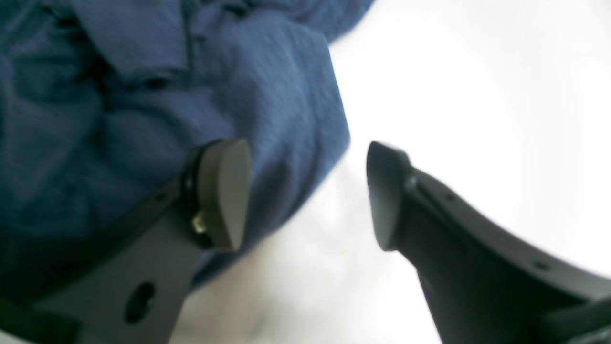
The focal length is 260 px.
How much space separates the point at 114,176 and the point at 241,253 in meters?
0.087

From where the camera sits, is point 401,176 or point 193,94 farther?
point 193,94

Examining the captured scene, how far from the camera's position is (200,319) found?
15.2cm

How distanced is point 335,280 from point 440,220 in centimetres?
11.7

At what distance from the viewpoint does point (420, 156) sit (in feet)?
0.686

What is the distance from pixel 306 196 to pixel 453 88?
173 millimetres

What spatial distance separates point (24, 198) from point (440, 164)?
0.262 metres

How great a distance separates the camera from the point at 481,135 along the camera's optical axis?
22.4cm

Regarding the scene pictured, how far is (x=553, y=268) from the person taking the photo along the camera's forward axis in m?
0.050

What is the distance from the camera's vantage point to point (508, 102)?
0.239 m

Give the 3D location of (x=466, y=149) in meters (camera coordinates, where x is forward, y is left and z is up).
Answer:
(0.217, -0.134, 0.019)

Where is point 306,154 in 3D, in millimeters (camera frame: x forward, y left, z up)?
(179, -1, 13)

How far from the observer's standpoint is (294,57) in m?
0.191

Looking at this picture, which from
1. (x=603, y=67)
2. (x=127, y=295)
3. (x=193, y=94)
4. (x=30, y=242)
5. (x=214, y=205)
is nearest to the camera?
(x=127, y=295)

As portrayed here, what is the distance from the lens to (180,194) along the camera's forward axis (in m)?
0.081

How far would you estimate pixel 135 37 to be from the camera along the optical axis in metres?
0.155

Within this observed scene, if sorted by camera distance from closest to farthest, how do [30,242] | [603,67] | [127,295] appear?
[127,295] → [30,242] → [603,67]

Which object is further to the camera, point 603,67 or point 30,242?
point 603,67

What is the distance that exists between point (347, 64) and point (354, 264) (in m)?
0.166

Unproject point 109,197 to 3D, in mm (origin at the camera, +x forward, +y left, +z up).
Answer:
(148, 111, -14)

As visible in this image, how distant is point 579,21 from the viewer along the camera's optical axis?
0.293 meters

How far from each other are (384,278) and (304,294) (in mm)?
54

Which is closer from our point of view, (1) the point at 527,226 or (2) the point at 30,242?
(2) the point at 30,242
